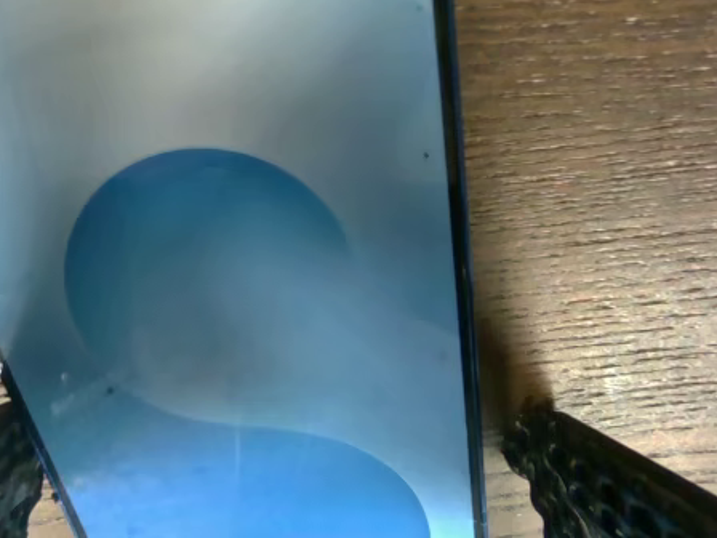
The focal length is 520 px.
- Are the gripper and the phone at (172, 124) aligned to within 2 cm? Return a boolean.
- False
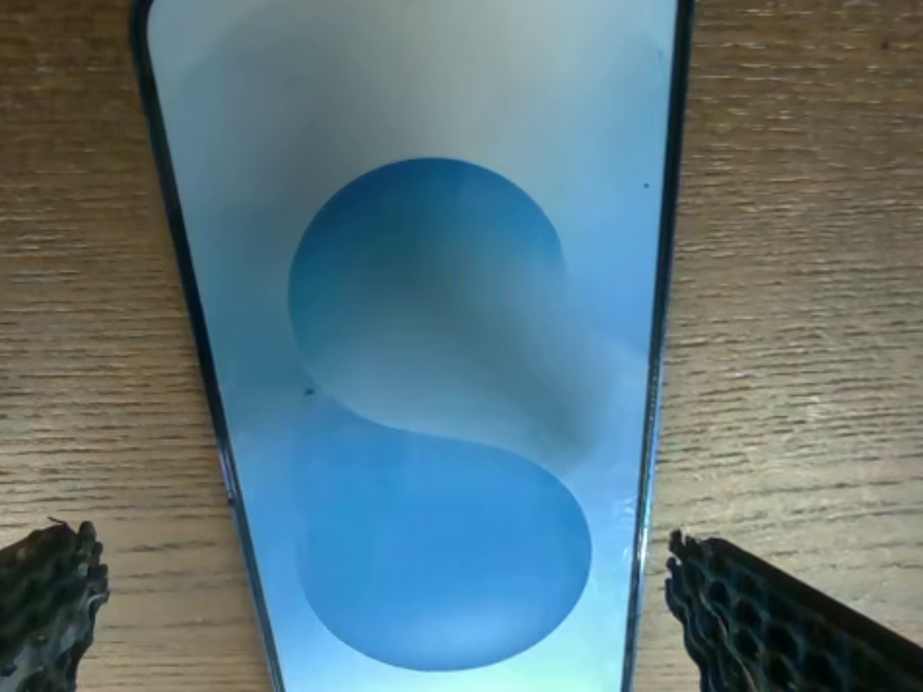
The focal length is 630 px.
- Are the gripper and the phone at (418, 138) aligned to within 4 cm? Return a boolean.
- False
